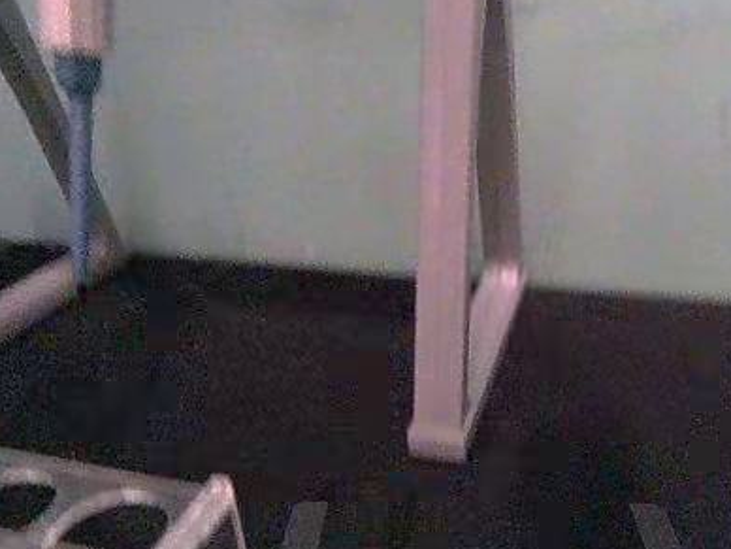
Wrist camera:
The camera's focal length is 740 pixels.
distance camera the spot at (520, 287)
Options: 0.43 m | 0.26 m

0.43 m

How far into the scene is the spot at (360, 78), counting from the camera?
Options: 0.73 m | 1.93 m | 1.19 m | 0.45 m

0.45 m

From this vantage point, how far off is the spot at (347, 449)?
Options: 0.33 m | 0.22 m

0.33 m

How far from the camera would you say the spot at (51, 157) is?
Options: 5.04 m | 0.49 m | 2.31 m | 1.06 m

0.49 m

the spot at (140, 31) or the spot at (583, 399) nearer to camera
Options: the spot at (140, 31) | the spot at (583, 399)

the spot at (583, 399)

